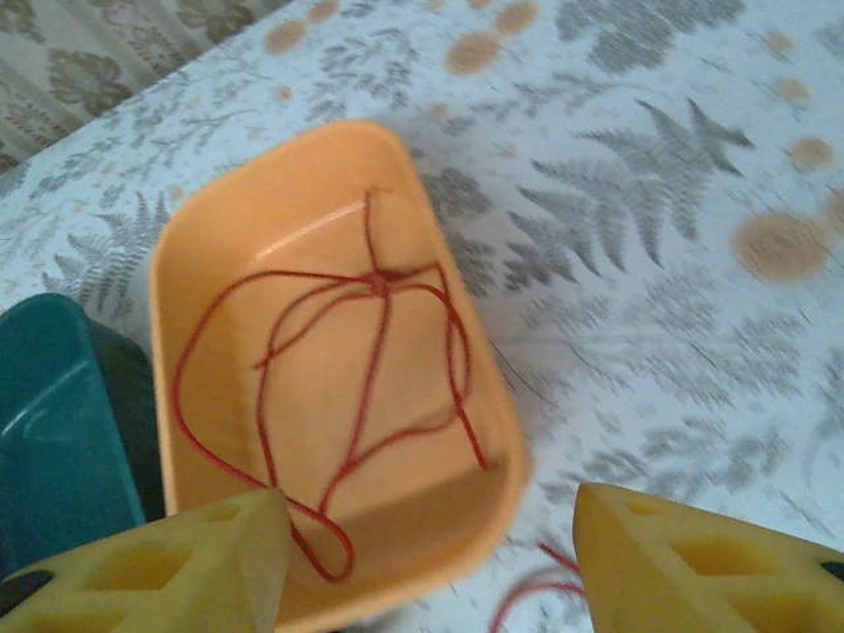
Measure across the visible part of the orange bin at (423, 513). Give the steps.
True size ≈ 16.3 cm
Edges: (161, 451), (477, 315)
Apparent size = √((477 − 161)² + (451 − 315)²) = 344 px
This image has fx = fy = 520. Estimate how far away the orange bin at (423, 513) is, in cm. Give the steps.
Distance = focal length × true size / apparent size = 520 × 16.3 / 344 = 24.6 cm
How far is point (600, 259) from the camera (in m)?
0.281
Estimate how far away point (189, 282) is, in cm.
30.9
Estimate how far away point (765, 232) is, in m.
0.258
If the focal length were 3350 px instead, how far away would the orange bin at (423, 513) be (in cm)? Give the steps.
Distance = focal length × true size / apparent size = 3350 × 16.3 / 344 = 158.7 cm
